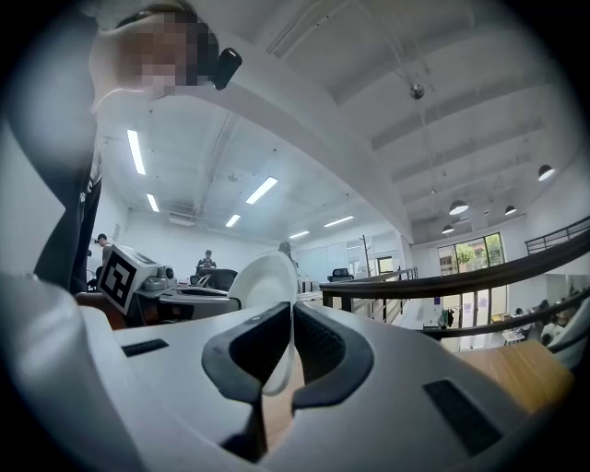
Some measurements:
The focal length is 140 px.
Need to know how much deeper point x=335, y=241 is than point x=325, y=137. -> 5.03 m
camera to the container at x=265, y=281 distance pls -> 0.16 m
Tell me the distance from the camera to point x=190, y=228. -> 4.99 m
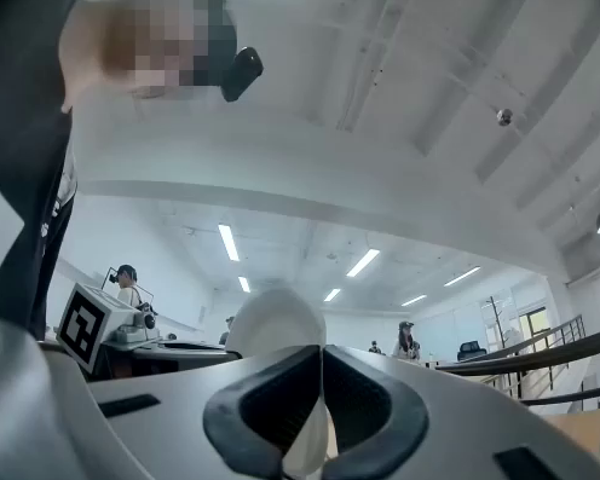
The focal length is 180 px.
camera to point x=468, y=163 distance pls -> 2.36 m
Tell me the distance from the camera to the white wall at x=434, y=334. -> 4.87 m
